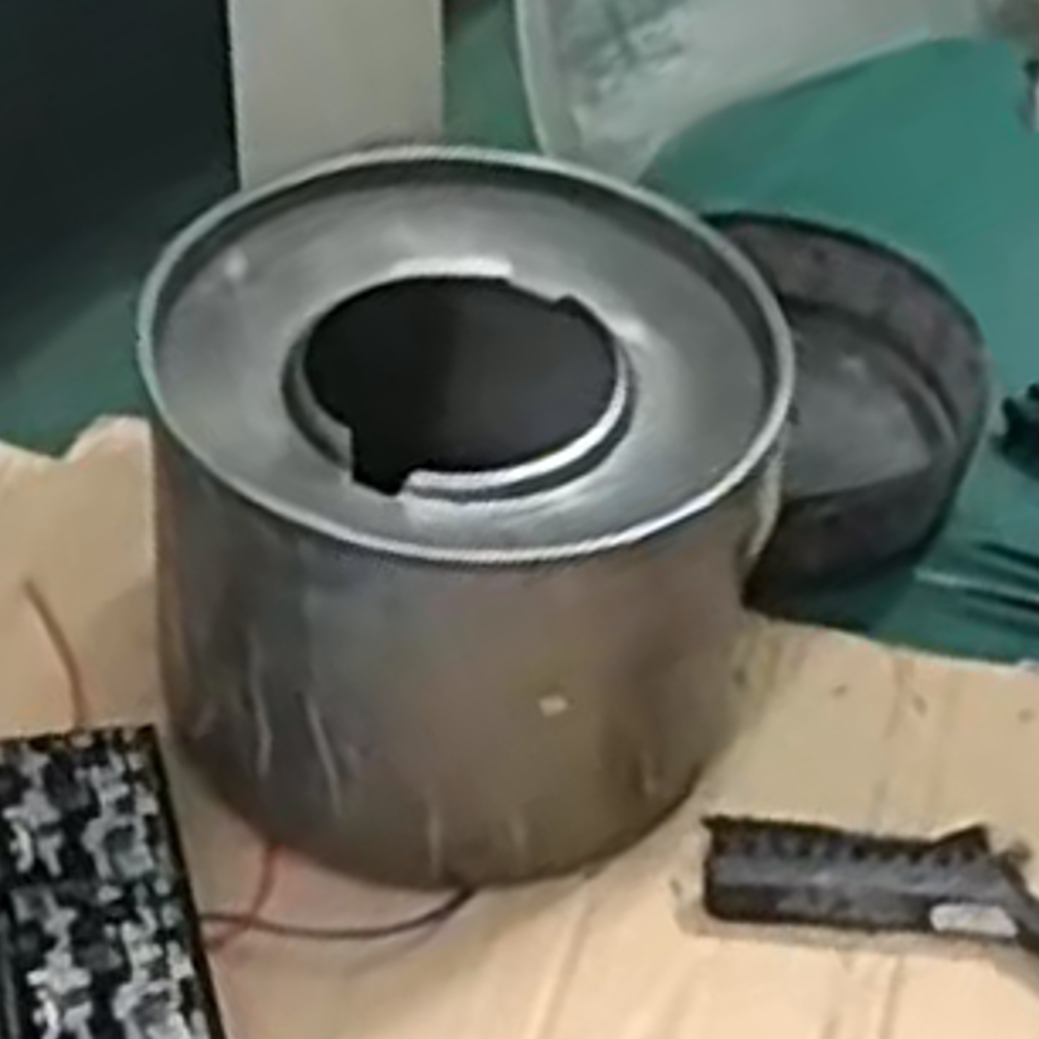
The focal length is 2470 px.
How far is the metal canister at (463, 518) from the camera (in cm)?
57.6
